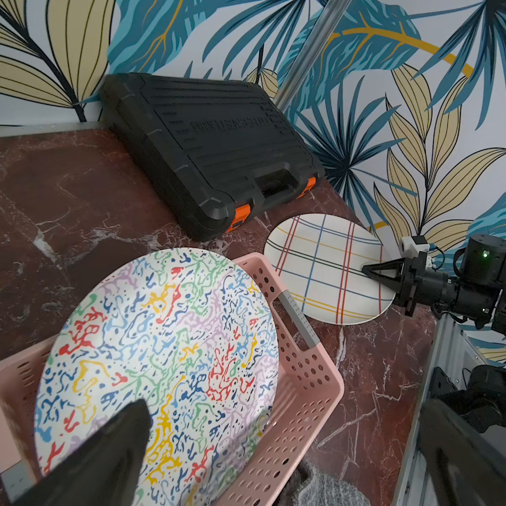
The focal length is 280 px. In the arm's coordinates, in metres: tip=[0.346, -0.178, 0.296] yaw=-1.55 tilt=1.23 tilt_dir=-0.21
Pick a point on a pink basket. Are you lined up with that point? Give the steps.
Pink basket: pixel (310, 380)
Where the gripper would land, going straight down: (128, 473)
Offset right in the image ≈ 0.198 m
Offset up in the image ≈ 0.104 m
Image right, in the arm's axes = (cos(yaw), sin(yaw)) = (cos(-1.55), sin(-1.55)) = (0.021, -1.000)
Image up, in the arm's axes = (-sin(yaw), cos(yaw)) = (1.000, 0.021)
Move = offset right × image right + offset up × image up = 0.198 × (0.021, -1.000) + 0.104 × (1.000, 0.021) = (0.108, -0.196) m
Goal = tip + move = (0.346, -0.178) + (0.108, -0.196) = (0.454, -0.374) m
Distance to move = √(0.108² + (-0.196)²) = 0.224 m
Lined up (within 0.02 m)? 0.224 ≥ 0.02, so no
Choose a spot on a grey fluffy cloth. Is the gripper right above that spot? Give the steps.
Grey fluffy cloth: pixel (310, 489)
Where the gripper would land, going straight down: (128, 473)
Offset right in the image ≈ 0.196 m
Offset up in the image ≈ -0.009 m
Image right, in the arm's axes = (cos(yaw), sin(yaw)) = (cos(-1.55), sin(-1.55)) = (0.021, -1.000)
Image up, in the arm's axes = (-sin(yaw), cos(yaw)) = (1.000, 0.021)
Move = offset right × image right + offset up × image up = 0.196 × (0.021, -1.000) + (-0.009) × (1.000, 0.021) = (-0.005, -0.196) m
Goal = tip + move = (0.346, -0.178) + (-0.005, -0.196) = (0.341, -0.374) m
Distance to move = √((-0.005)² + (-0.196)²) = 0.196 m
Lined up (within 0.02 m)? 0.196 ≥ 0.02, so no
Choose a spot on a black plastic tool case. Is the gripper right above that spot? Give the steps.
Black plastic tool case: pixel (223, 157)
Where the gripper would land, going straight down: (128, 473)
Offset right in the image ≈ 0.004 m
Offset up in the image ≈ 0.395 m
Image right, in the arm's axes = (cos(yaw), sin(yaw)) = (cos(-1.55), sin(-1.55)) = (0.021, -1.000)
Image up, in the arm's axes = (-sin(yaw), cos(yaw)) = (1.000, 0.021)
Move = offset right × image right + offset up × image up = 0.004 × (0.021, -1.000) + 0.395 × (1.000, 0.021) = (0.395, 0.004) m
Goal = tip + move = (0.346, -0.178) + (0.395, 0.004) = (0.741, -0.174) m
Distance to move = √(0.395² + 0.004²) = 0.395 m
Lined up (within 0.02 m)? 0.395 ≥ 0.02, so no
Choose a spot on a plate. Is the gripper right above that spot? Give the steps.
Plate: pixel (167, 338)
Where the gripper would land, going straight down: (128, 473)
Offset right in the image ≈ -0.007 m, ignoring height (the point only appears right of the landing spot because of the viewpoint)
Offset up in the image ≈ 0.103 m
Image right, in the arm's axes = (cos(yaw), sin(yaw)) = (cos(-1.55), sin(-1.55)) = (0.021, -1.000)
Image up, in the arm's axes = (-sin(yaw), cos(yaw)) = (1.000, 0.021)
Move = offset right × image right + offset up × image up = -0.007 × (0.021, -1.000) + 0.103 × (1.000, 0.021) = (0.103, 0.009) m
Goal = tip + move = (0.346, -0.178) + (0.103, 0.009) = (0.449, -0.169) m
Distance to move = √(0.103² + 0.009²) = 0.103 m
Lined up (within 0.02 m)? 0.103 ≥ 0.02, so no
